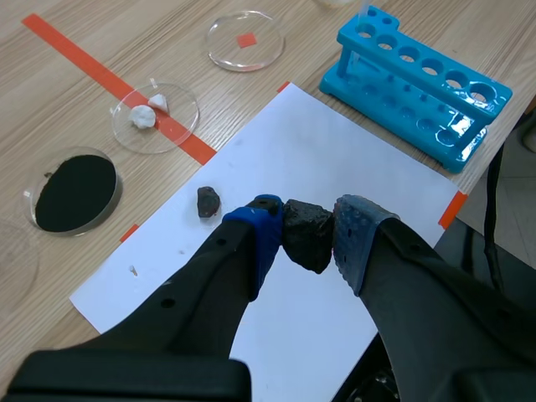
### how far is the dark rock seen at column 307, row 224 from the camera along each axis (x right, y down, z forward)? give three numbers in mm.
(16, 7, 141)

